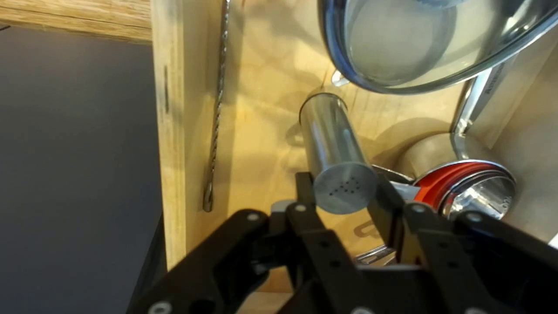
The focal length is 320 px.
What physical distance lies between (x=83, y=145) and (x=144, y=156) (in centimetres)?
7.3

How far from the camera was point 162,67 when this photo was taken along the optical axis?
0.132m

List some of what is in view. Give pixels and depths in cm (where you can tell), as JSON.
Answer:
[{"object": "twisted metal rod", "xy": [218, 105], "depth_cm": 23.6}, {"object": "transparent bowl", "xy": [406, 52]}, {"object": "open drawer", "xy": [169, 152], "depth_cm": 15.6}]

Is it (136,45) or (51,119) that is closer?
(51,119)

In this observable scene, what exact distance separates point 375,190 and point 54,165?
1.121 ft

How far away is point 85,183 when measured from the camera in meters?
0.326

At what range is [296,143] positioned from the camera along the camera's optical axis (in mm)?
262

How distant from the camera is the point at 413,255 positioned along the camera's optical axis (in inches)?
4.09

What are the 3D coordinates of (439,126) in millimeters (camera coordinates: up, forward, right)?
(25, 261, 129)

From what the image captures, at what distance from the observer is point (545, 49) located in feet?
0.746

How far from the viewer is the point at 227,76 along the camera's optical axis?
22.7cm

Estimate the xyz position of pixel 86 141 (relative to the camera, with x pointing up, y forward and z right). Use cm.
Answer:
(1.9, 38.3, -23.4)

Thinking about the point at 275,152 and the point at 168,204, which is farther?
the point at 275,152

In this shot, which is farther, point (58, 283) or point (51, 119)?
point (51, 119)

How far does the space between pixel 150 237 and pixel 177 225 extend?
11.9 cm

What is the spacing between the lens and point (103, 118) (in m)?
0.432

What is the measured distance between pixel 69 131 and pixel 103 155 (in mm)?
68

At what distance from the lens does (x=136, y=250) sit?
27.1 centimetres
